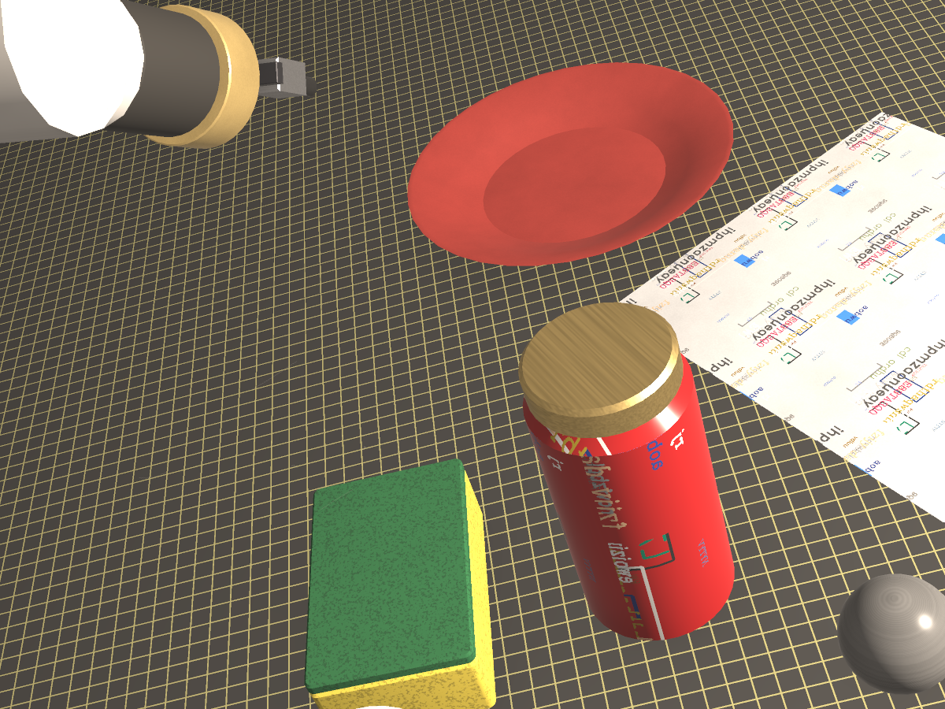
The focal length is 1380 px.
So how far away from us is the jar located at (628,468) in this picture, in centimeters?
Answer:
50.2
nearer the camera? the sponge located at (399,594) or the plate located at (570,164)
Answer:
sponge
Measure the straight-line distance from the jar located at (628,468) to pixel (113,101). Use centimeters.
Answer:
29.0
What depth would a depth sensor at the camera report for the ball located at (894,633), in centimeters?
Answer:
50.6
